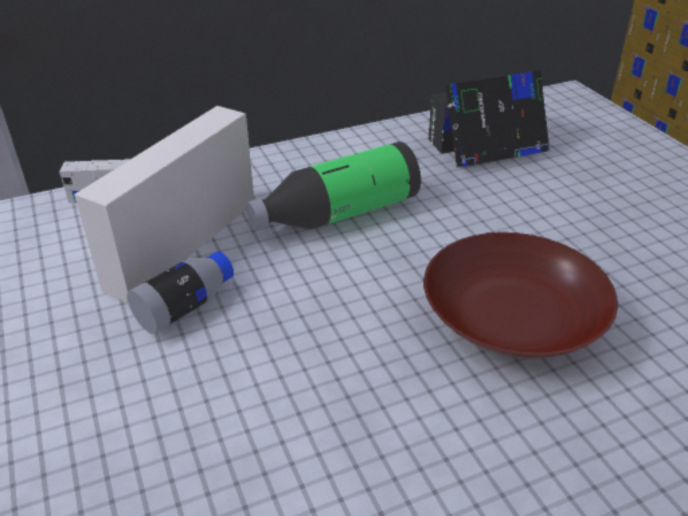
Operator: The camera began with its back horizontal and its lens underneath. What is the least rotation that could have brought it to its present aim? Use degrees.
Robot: 52°
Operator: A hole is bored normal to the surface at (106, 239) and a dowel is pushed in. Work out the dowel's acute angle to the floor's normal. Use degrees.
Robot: 89°
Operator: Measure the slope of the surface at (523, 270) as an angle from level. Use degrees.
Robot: 30°
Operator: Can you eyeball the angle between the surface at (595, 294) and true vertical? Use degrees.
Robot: 44°
